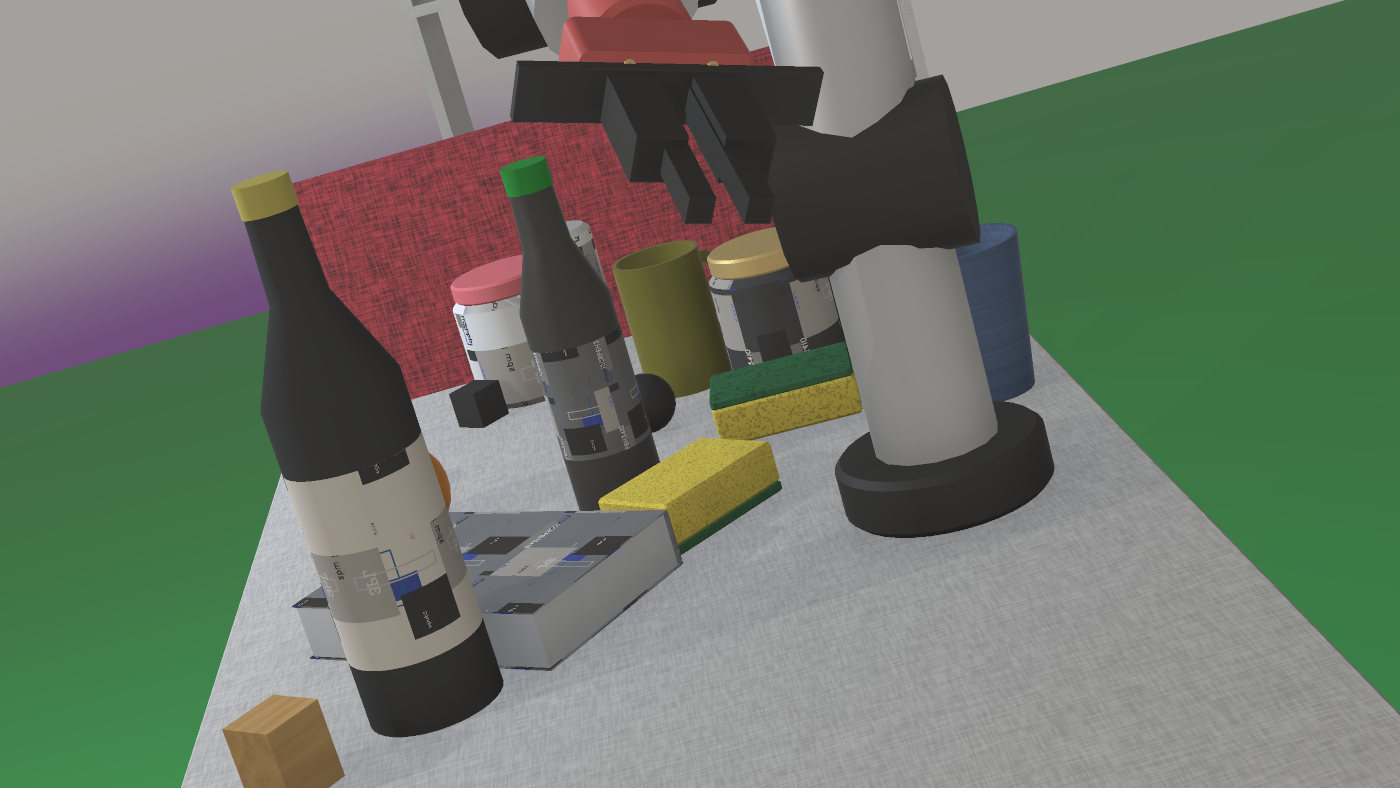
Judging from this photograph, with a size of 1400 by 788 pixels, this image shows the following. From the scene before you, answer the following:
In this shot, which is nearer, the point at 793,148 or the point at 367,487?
the point at 367,487

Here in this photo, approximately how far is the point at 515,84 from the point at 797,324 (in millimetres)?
727

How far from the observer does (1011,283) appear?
53.26 inches

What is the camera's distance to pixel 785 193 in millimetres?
1153

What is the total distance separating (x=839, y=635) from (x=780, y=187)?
0.245 meters

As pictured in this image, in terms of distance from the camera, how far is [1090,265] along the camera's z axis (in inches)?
169.05

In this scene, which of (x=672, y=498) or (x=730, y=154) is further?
(x=672, y=498)

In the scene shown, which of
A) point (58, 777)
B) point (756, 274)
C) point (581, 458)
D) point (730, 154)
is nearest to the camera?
point (730, 154)

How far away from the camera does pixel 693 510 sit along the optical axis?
127.6 cm

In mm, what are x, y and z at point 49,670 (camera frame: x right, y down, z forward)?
(-1129, 480, 3681)

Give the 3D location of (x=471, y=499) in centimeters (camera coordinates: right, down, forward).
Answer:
(-15.9, 7.4, 148.0)

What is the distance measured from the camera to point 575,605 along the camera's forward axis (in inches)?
46.46

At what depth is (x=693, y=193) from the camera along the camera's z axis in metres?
0.760

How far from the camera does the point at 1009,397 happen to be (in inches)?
54.10

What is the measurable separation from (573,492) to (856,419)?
197 millimetres

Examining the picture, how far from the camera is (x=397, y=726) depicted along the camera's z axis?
3.700ft

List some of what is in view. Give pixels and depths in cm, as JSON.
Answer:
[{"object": "sponge", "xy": [702, 487], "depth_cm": 128.0}, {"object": "jar", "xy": [768, 302], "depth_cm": 151.4}]

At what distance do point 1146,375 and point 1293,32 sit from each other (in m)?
2.653
